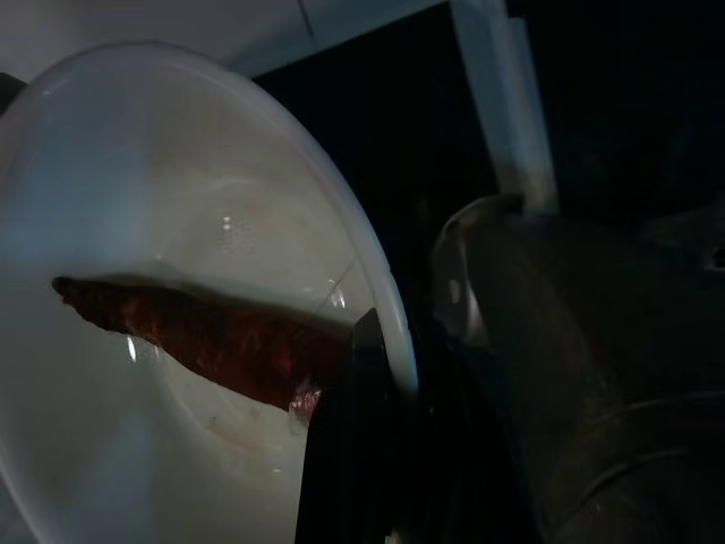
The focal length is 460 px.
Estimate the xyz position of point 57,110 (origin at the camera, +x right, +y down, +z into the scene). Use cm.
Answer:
(-7.2, -3.7, 10.6)

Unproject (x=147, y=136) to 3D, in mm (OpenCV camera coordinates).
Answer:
(-56, -34, 118)

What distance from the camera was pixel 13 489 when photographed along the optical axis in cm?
13.9

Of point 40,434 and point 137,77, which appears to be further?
point 40,434

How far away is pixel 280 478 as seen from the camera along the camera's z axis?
14.6 cm

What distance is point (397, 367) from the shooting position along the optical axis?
0.232ft

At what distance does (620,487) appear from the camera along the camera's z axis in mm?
102

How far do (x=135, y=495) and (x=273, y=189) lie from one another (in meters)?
0.12

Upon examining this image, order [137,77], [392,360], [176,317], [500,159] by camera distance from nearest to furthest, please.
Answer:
[392,360] < [137,77] < [176,317] < [500,159]

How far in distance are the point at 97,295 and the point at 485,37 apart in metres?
0.51

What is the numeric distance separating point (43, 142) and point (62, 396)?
0.286 ft

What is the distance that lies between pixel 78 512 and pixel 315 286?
0.359 ft

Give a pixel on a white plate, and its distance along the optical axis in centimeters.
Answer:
(170, 227), 14.5 centimeters

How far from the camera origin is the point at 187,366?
131 millimetres

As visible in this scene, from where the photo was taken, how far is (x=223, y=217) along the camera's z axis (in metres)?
0.14

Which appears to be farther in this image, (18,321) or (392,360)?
(18,321)

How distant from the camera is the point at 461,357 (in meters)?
0.07

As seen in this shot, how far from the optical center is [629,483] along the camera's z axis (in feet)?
0.34
